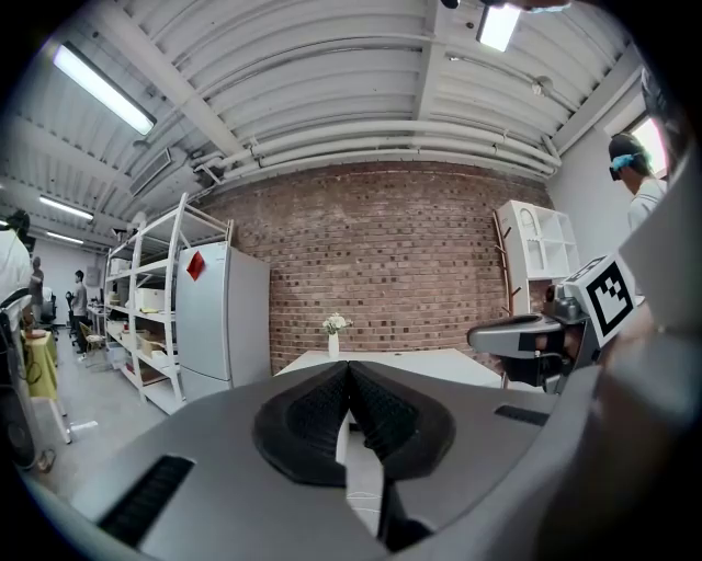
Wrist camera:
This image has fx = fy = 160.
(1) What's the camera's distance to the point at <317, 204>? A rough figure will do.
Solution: 1.5 m
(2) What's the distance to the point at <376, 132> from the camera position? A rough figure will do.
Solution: 1.2 m
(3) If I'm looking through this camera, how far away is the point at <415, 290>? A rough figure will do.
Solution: 1.3 m
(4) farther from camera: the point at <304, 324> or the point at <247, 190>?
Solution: the point at <247, 190>
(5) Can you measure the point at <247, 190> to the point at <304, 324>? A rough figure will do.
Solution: 1.7 m
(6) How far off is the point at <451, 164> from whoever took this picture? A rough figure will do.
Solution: 1.4 m
